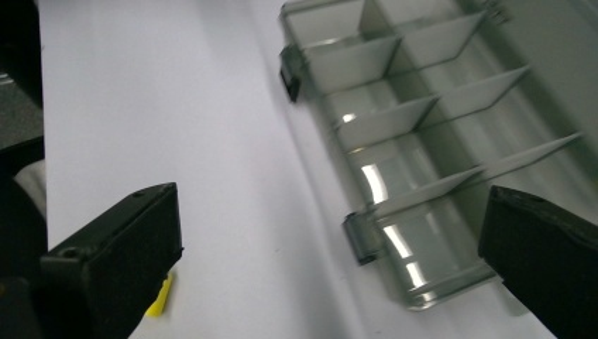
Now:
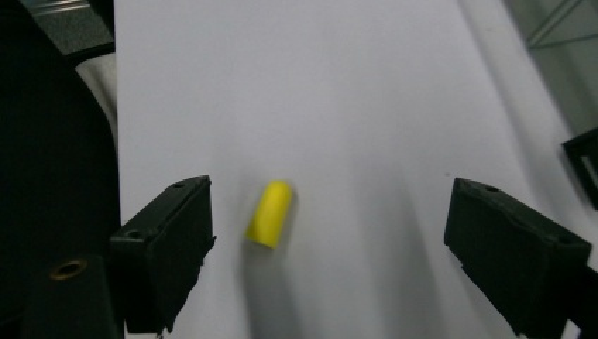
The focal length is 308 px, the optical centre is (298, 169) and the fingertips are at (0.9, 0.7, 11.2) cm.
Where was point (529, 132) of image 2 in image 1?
[331, 213]
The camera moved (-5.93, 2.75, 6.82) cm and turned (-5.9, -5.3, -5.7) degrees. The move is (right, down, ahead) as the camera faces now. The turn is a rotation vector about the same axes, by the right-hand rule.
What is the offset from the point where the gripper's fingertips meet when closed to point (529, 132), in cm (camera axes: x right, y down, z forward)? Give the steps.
In image 1: (331, 213)
Lens distortion: small
Without the rotation = (331, 213) rotated by (5.9, 5.3, 5.7) degrees = (357, 186)
Shift in x = 357 - 529 = -172 px
Pixels from centre = 357 - 298 = 59 px
Depth = (focal length · move right - pixels from centre · move ahead) / shift = (308 · (-5.93) - 59 · 6.82) / (-172) = (-1826.44 - 402.38) / (-172) = -2228.82 / (-172) = 13.0 cm
Right of the camera ≈ 9.9 cm
Down from the camera ≈ -1.6 cm
From the fingertips = (right, down, depth) - fingertips = (9.9, -1.6, 13.0) - (0.9, 0.7, 11.2) = (9.0, -2.3, 1.8) cm
If I closed now, would that point be between the fingertips? no
